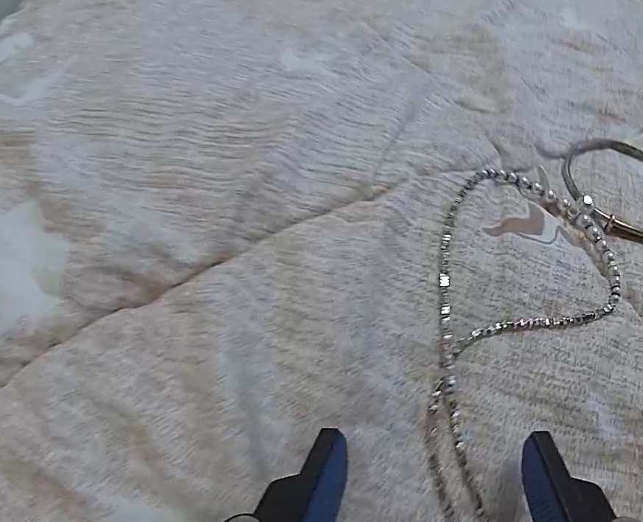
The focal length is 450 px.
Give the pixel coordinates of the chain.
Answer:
(453,354)

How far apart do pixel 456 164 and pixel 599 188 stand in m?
0.064

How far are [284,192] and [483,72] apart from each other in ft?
0.414

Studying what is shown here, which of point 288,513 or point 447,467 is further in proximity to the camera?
point 447,467

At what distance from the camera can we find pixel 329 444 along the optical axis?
103 mm

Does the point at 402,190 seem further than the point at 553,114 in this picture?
No

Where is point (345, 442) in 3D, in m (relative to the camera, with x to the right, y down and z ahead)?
(0.005, 0.046, 0.110)

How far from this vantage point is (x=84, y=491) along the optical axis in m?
0.117

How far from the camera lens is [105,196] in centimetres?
16.8

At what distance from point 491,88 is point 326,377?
160mm

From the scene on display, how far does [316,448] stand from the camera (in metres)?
0.102

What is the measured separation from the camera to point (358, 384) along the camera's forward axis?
0.421ft

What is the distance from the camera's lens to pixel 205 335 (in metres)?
0.138

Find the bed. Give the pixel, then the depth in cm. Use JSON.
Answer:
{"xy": [202, 155], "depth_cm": 17.4}

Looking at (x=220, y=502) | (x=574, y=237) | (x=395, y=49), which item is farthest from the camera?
(x=395, y=49)

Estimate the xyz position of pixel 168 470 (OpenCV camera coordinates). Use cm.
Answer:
(-4.8, 5.8, 11.9)

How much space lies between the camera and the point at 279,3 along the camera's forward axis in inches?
10.37

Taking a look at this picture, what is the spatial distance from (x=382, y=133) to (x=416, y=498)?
13.4cm

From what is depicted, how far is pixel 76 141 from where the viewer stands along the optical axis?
0.189m
